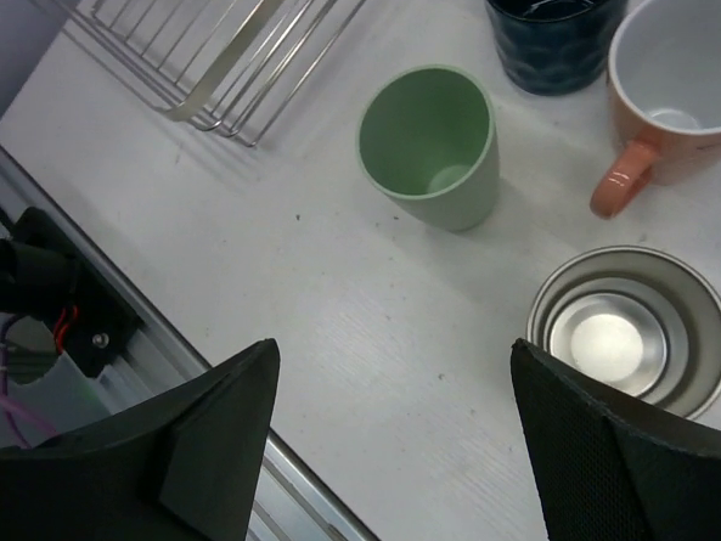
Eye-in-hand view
Q1. If someone crossed the navy mug near (x=555, y=29) over to the gripper's opposite side, would it move right or left as seen by the camera?
A1. left

Q2. If you ran np.fliplr on the photo, which side would the handle appear on, left or right?
A2. left

Q3. Would pushing the handle toward the gripper mean moving it leftward in the camera's view?
A3. yes

Q4. If image x increased to the left instead, would the x of the salmon-pink mug near (x=693, y=51) minus the x of the matte mint green cup be positive or negative?
A4. negative

Q5. If you were moving the salmon-pink mug near (x=693, y=51) instead, would you move it left or right, as the camera sees it, to put it dead centre?
A5. left

Q6. Which arrow key, right or left, moves a cursor on this image from the navy mug near (x=555, y=29) toward the matte mint green cup?
A6. left

